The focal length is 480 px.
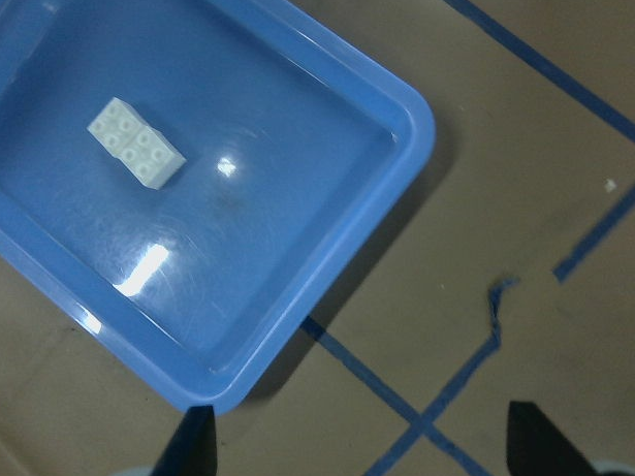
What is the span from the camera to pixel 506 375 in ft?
1.030

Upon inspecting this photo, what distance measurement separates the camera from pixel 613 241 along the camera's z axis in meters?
0.303

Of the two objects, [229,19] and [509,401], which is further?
[229,19]

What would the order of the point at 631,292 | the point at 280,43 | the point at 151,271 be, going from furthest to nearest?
the point at 151,271, the point at 280,43, the point at 631,292

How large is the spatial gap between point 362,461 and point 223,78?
293 mm

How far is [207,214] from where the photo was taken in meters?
0.356

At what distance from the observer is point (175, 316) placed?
14.11 inches

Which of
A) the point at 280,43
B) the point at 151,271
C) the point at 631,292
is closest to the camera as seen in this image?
the point at 631,292

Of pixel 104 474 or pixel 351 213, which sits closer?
pixel 351 213

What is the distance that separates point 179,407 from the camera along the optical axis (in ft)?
1.063

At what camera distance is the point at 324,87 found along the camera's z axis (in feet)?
1.116

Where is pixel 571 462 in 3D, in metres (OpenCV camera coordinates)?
(0.059, 0.052, 0.110)

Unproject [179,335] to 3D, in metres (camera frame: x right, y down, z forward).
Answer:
(-0.103, 0.072, 0.357)

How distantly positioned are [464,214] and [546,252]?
58 mm

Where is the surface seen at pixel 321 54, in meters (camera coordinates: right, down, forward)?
(0.003, -0.123, 0.320)

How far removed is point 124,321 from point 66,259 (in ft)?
0.237

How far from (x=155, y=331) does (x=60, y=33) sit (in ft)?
0.820

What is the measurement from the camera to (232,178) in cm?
35.3

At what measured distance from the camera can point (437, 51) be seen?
0.328 m

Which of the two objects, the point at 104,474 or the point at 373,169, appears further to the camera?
the point at 104,474

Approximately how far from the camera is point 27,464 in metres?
0.382

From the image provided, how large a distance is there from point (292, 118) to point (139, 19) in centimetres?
14.8

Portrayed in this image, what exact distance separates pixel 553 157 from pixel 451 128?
69mm
